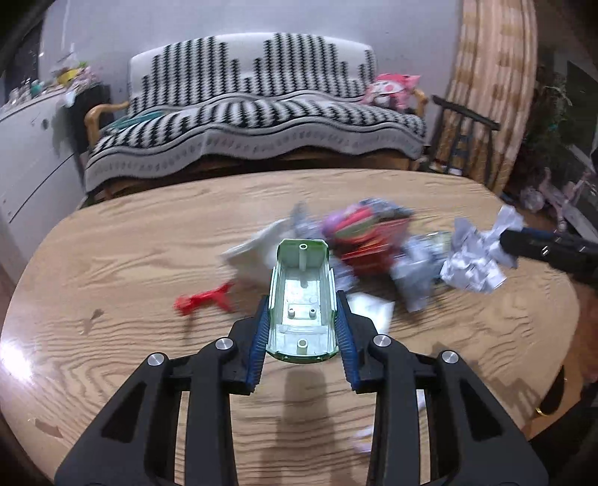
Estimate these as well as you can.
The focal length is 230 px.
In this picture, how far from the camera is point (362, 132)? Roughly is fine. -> 89 cm.
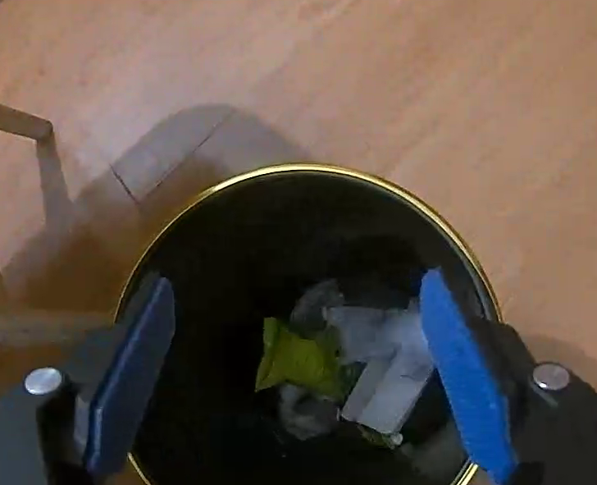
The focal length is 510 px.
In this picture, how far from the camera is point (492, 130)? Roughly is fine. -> 52 cm.
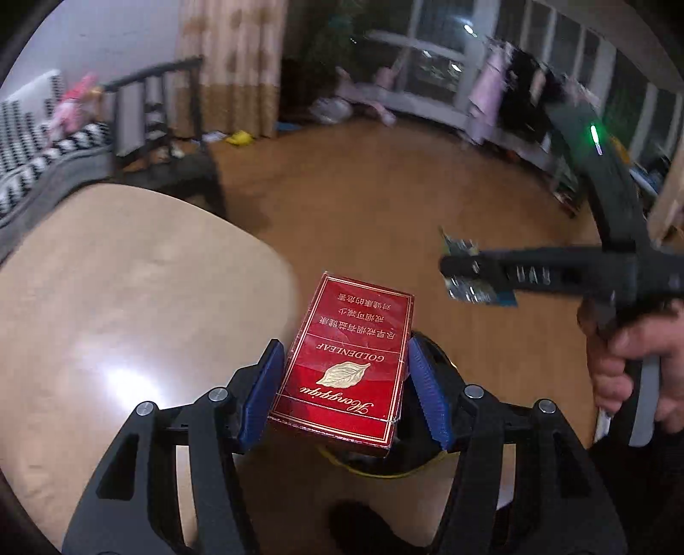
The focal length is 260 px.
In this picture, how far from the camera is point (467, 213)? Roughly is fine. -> 118 cm.
